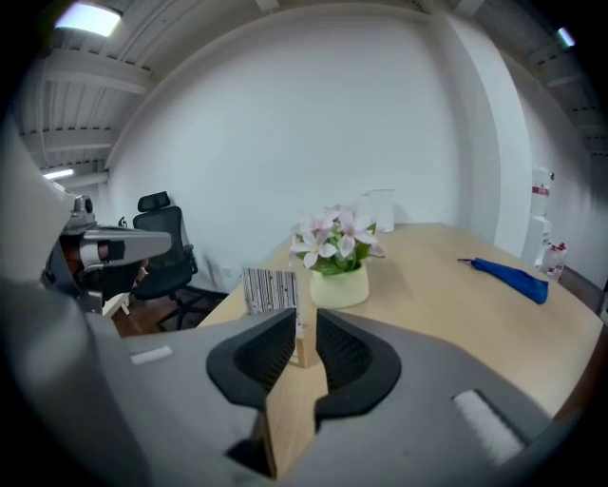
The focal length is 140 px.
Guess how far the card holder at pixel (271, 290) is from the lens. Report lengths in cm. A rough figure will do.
Approximately 18 centimeters.

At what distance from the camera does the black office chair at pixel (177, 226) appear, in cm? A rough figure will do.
Approximately 113 centimeters.

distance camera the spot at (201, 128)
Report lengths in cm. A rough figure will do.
Approximately 85 centimeters.

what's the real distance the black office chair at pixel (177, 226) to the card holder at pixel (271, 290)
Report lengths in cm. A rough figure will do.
Approximately 156 centimeters.

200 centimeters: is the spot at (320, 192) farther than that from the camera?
No.

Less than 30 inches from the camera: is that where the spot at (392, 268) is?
Yes.

